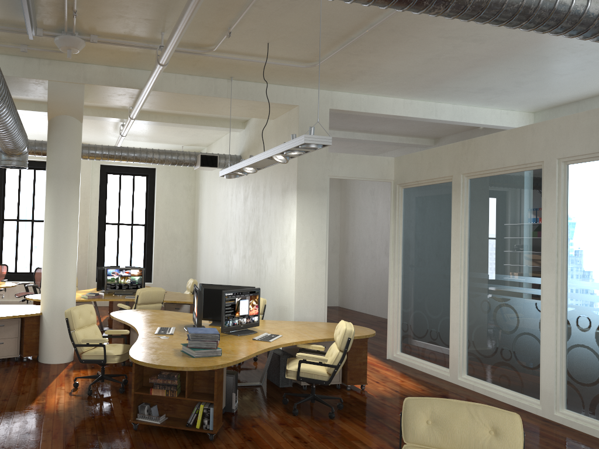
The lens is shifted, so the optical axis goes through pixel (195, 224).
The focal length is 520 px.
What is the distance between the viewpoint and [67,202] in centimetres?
779

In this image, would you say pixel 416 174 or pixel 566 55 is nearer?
pixel 566 55

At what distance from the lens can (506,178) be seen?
664 centimetres

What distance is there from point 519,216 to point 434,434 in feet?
15.0

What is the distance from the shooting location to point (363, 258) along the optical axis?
48.7 feet

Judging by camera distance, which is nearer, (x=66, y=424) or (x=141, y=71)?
(x=66, y=424)

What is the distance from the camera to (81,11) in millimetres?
5865

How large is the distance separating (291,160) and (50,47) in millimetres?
4127

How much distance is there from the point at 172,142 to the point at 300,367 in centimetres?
887

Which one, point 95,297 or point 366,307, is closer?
point 95,297

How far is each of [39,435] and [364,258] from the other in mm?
11783

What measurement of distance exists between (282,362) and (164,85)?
14.4ft

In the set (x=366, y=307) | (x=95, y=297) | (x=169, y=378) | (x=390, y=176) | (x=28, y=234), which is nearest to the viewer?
(x=169, y=378)

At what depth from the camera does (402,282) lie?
862 centimetres

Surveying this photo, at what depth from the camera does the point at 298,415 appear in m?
5.70

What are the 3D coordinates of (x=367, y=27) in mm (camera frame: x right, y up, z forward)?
(1994, 2300, 6043)

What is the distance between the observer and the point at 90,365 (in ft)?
25.2

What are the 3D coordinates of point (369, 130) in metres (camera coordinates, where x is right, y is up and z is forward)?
(3.81, 2.07, 11.36)

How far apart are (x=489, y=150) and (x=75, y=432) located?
6126 millimetres

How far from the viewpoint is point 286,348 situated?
23.5 ft

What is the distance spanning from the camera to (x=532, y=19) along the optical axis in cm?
336

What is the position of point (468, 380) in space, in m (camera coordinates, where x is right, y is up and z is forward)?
(3.71, -2.12, 7.06)

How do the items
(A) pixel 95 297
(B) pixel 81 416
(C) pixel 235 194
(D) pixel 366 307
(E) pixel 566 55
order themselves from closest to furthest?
(B) pixel 81 416 < (E) pixel 566 55 < (A) pixel 95 297 < (C) pixel 235 194 < (D) pixel 366 307
